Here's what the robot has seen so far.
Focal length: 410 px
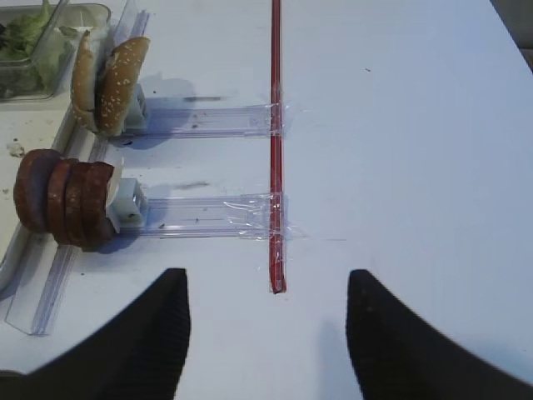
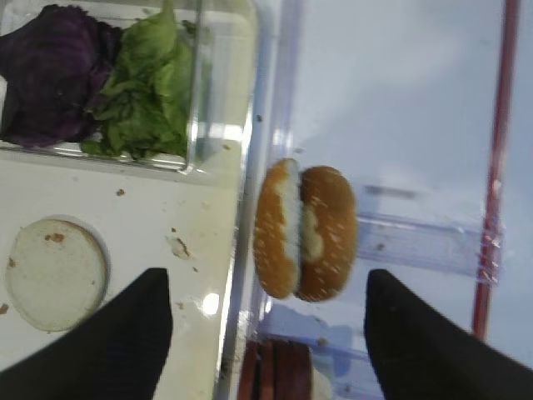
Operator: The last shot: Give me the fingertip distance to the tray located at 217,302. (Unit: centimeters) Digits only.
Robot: 23.0
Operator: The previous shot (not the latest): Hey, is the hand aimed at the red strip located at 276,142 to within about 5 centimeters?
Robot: Yep
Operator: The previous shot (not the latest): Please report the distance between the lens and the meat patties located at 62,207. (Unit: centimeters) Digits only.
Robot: 27.9
